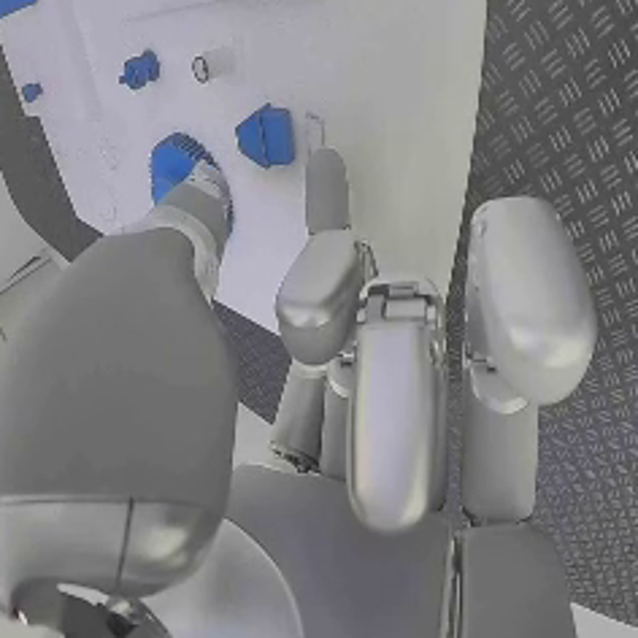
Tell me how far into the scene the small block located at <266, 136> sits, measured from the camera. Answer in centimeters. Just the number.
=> 14.3
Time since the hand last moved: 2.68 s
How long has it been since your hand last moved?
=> It has been 2.68 s since my hand last moved.
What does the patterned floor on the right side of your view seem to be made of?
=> It seems to be made of metal, like textured tread plate.
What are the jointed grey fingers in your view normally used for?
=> They are normally used for grasping and holding objects.
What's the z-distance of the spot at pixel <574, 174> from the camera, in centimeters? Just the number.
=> 10.1
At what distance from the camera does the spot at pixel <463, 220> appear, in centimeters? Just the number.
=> 13.1
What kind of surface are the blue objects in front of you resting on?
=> They are resting on a flat, white surface like a tabletop.
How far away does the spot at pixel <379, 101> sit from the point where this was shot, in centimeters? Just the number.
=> 11.8
